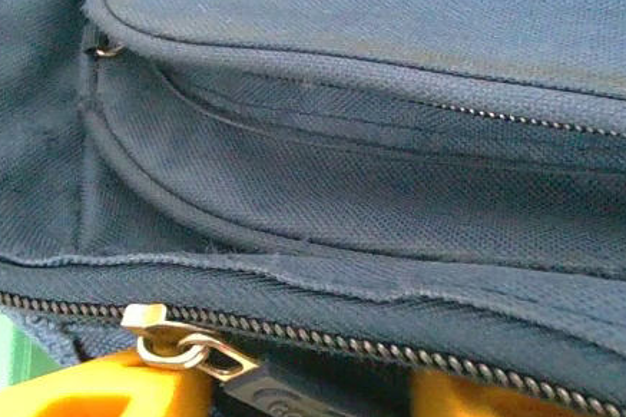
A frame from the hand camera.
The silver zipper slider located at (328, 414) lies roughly 1.4cm from the fingertips.
